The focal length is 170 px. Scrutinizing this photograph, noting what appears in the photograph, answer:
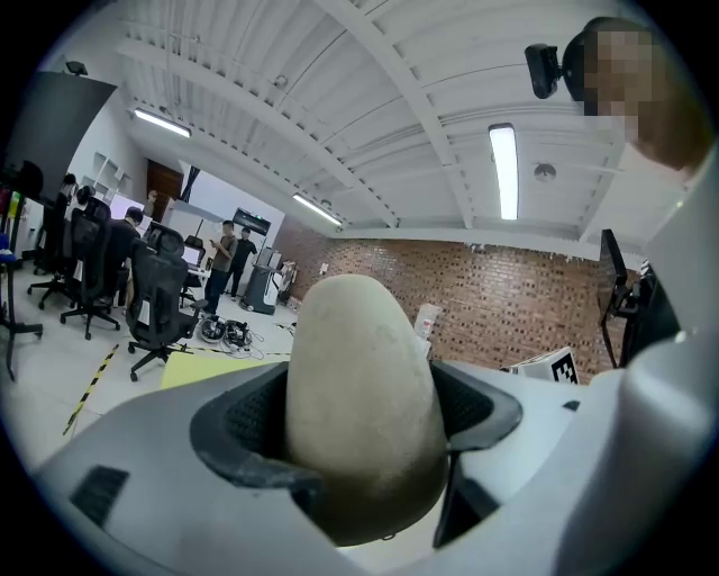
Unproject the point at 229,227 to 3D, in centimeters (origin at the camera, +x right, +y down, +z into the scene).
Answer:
(-207.4, -87.0, 227.9)

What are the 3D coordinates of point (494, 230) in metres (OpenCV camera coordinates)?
(2.024, -0.772, 2.075)

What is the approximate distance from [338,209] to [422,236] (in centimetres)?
218.5

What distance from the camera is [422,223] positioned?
2.993 m

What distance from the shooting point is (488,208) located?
78.79 inches

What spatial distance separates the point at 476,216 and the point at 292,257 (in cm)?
594.2

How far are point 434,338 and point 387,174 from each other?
98.08 inches

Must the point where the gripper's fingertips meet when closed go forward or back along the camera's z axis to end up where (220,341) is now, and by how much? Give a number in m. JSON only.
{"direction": "forward", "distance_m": 1.596}

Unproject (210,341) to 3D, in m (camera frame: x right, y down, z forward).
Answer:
(-1.750, 0.705, 1.569)

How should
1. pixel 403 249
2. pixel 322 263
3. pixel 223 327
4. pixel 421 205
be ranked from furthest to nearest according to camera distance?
pixel 322 263, pixel 403 249, pixel 421 205, pixel 223 327

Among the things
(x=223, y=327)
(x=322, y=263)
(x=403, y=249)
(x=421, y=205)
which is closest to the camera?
(x=223, y=327)

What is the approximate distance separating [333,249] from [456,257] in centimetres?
317.8

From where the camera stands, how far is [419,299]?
263.7 centimetres

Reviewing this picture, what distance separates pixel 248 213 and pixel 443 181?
25.494 ft

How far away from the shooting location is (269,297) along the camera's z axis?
361.1 cm

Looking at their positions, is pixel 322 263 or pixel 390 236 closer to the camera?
pixel 390 236

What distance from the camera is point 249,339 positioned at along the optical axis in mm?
2014

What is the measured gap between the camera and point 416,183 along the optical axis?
2.192m

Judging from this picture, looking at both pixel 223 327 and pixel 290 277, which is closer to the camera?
pixel 223 327

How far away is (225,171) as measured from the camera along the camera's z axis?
2513 mm

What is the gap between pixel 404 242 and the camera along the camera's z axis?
3.133m

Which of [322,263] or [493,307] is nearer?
[493,307]

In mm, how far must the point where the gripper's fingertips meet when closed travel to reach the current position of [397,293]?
2924

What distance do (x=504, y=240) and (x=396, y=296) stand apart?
193.5 cm

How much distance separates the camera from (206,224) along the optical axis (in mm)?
3223

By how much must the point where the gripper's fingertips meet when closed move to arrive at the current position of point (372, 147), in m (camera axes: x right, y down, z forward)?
(0.162, -1.726, 1.684)

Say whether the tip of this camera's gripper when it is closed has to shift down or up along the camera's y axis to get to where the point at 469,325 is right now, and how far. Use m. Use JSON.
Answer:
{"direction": "down", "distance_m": 0.545}
